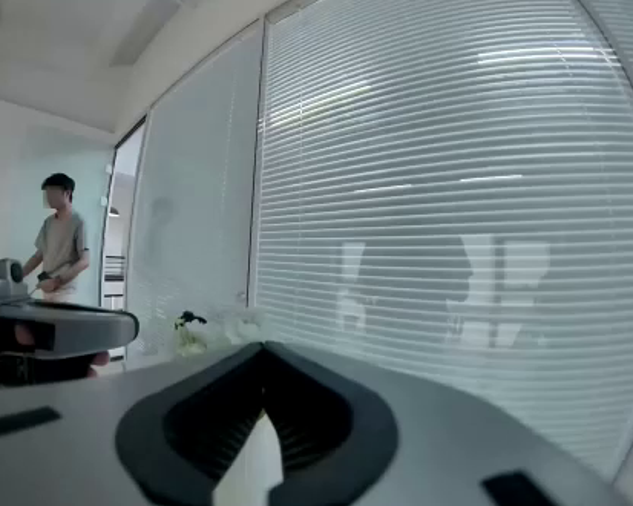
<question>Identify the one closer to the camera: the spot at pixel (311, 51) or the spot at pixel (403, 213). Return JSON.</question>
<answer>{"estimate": "spot at pixel (403, 213)"}</answer>
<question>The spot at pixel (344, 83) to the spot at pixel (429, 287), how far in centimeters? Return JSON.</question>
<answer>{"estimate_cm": 58.6}</answer>
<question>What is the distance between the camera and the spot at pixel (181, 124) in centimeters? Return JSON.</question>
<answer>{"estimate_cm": 97.2}</answer>
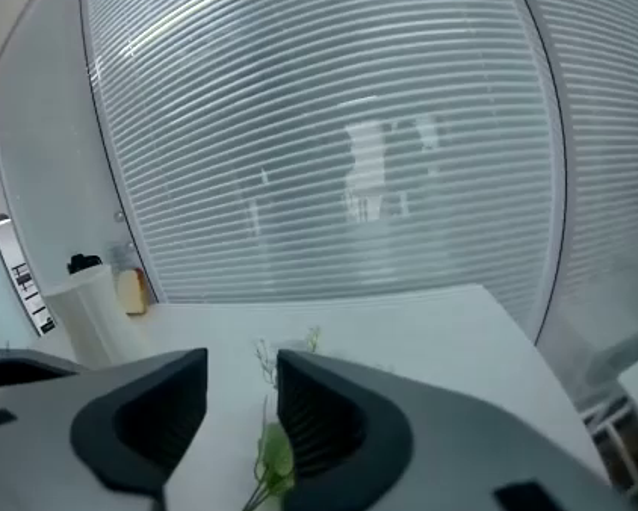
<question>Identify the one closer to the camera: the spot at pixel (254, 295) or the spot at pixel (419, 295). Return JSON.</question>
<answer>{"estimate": "spot at pixel (419, 295)"}</answer>
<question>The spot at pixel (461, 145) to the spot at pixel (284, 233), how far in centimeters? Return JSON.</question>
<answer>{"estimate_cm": 39.0}</answer>
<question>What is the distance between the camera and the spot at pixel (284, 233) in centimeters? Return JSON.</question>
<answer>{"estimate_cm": 49.1}</answer>
